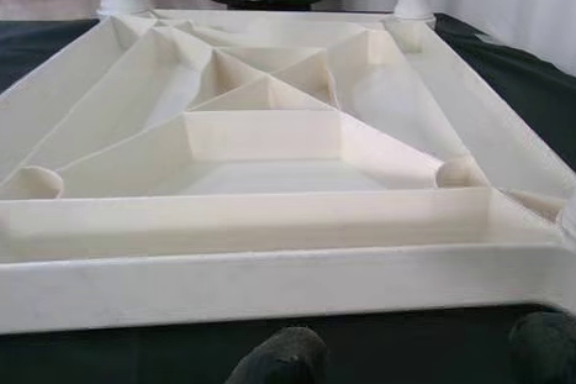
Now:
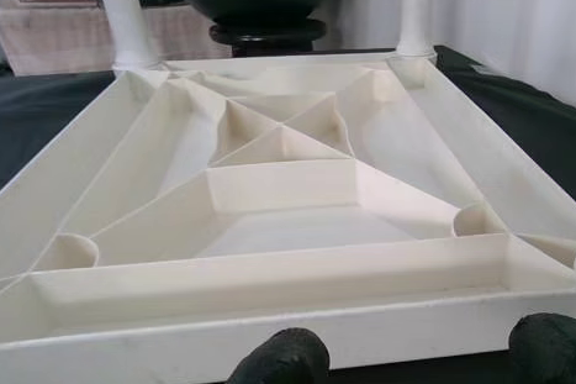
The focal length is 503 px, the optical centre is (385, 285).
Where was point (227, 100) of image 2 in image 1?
[214, 50]
